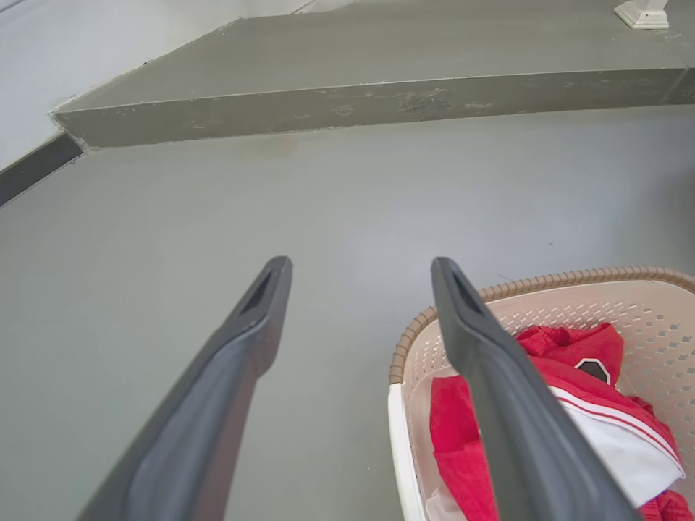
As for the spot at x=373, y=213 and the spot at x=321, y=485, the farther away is the spot at x=373, y=213.
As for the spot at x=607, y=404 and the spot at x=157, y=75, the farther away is the spot at x=157, y=75.
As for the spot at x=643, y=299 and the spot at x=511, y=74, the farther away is the spot at x=511, y=74.
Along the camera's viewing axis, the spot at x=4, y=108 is 45.0cm out.
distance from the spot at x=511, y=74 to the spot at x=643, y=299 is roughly 37.4cm
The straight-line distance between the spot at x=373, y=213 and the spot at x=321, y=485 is 31.5cm.
